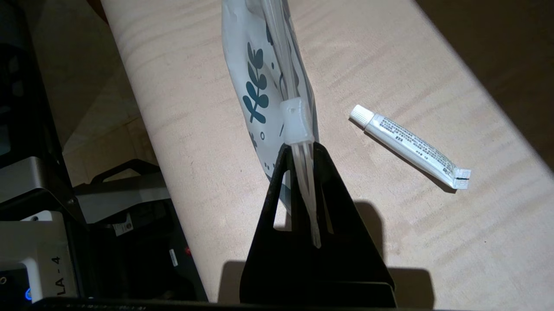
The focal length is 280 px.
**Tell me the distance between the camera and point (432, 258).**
Looks like 151 mm.

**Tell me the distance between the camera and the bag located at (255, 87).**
Looks like 157 mm.

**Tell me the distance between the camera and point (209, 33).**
Looks like 212 mm.

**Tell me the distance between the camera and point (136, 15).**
Looks like 227 mm.

